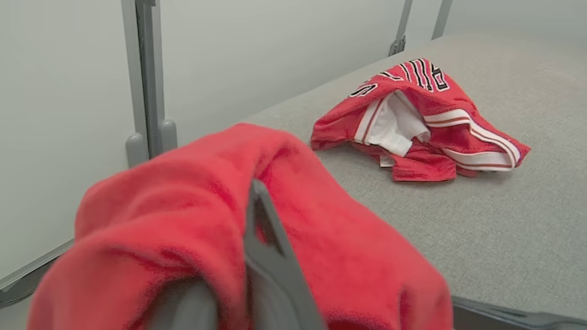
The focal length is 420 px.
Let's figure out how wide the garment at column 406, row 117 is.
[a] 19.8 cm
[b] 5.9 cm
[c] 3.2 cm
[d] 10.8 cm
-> a
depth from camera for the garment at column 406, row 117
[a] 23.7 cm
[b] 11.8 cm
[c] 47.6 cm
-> c
